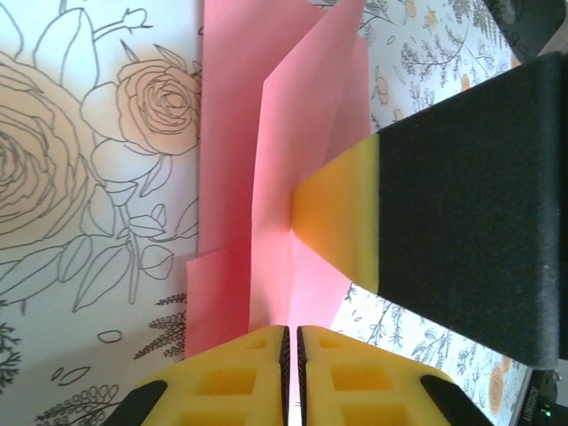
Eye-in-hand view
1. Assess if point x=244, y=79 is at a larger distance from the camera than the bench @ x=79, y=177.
yep
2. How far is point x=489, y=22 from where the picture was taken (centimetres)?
31.6
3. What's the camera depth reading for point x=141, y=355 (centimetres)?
8.9
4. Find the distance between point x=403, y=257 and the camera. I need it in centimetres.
7.4
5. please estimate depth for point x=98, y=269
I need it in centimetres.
8.2
